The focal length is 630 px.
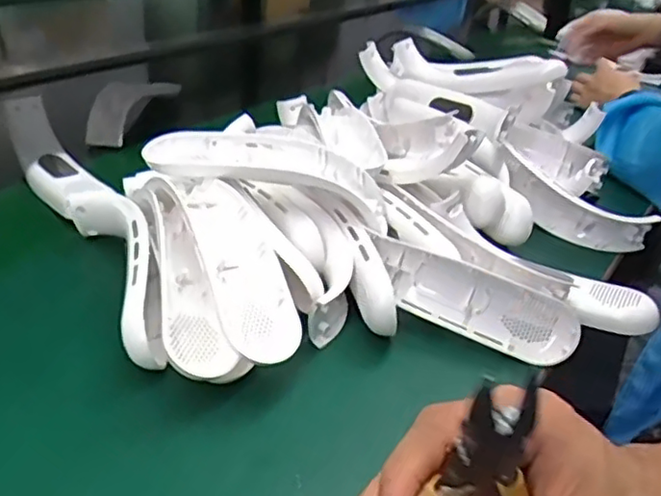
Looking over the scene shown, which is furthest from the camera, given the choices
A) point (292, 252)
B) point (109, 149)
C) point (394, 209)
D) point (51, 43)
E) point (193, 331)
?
point (51, 43)

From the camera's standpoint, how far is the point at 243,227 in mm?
469

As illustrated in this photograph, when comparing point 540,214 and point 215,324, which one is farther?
point 540,214

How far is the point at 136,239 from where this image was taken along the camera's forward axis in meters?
0.473

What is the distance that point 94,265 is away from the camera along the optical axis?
52.4 cm

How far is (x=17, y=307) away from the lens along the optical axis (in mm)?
482

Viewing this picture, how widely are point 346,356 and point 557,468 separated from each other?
0.828 feet

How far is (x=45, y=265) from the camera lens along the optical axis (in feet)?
1.744

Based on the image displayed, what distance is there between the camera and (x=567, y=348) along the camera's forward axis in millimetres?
454

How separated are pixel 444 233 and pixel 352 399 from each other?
16.0cm

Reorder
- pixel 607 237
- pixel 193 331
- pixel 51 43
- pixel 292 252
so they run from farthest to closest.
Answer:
pixel 51 43 > pixel 607 237 > pixel 292 252 > pixel 193 331

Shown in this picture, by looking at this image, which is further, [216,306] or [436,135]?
[436,135]

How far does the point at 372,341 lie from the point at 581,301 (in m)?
0.169

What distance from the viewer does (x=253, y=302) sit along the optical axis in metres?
0.437

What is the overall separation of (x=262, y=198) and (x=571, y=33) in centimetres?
90.0

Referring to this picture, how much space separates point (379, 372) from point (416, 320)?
0.172 ft

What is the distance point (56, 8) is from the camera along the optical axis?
6.296 ft

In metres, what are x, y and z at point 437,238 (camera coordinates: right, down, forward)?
(0.087, -0.008, 0.507)

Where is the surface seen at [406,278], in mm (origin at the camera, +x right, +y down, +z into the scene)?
(59, 24, 491)

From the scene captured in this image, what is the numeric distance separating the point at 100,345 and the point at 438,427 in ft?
0.969

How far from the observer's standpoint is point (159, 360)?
1.337 feet

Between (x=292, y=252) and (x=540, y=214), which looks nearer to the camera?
(x=292, y=252)

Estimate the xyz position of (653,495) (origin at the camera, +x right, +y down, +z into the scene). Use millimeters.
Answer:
(120, 92, 228)
